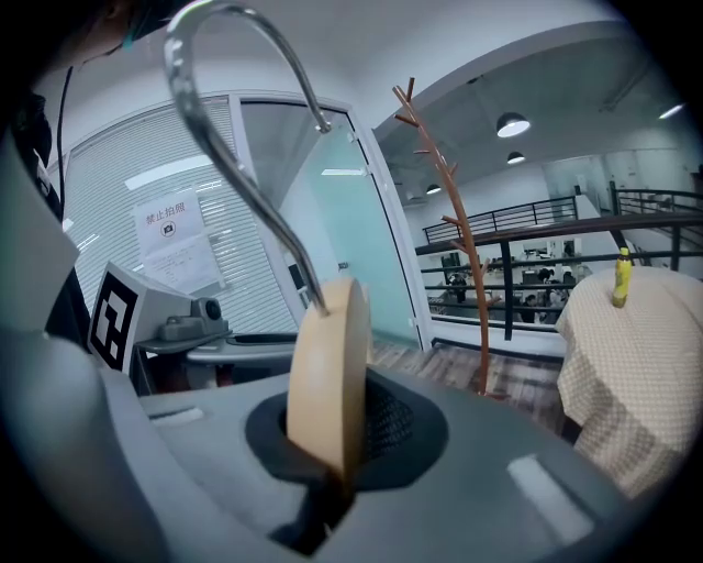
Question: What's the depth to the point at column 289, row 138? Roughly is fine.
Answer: ~2.3 m

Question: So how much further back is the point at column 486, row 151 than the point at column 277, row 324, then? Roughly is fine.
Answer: ~3.1 m

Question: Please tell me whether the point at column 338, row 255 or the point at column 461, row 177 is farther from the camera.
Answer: the point at column 461, row 177

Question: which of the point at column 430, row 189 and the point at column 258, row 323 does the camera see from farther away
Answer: the point at column 430, row 189

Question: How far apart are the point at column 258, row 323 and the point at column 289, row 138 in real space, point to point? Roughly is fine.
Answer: ~3.2 m

